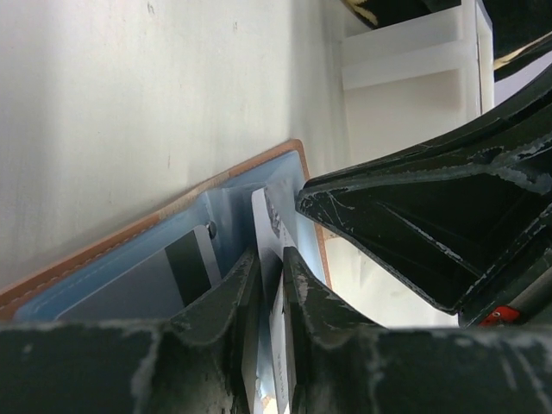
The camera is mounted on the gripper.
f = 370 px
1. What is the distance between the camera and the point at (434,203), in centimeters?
14.4 cm.
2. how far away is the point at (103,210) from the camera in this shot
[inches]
4.2 in.
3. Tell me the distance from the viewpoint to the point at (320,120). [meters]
0.216 m.
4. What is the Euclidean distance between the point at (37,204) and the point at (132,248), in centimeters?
2.9 cm.
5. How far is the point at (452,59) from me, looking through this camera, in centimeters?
19.7 cm.
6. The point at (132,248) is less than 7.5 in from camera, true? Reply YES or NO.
YES.
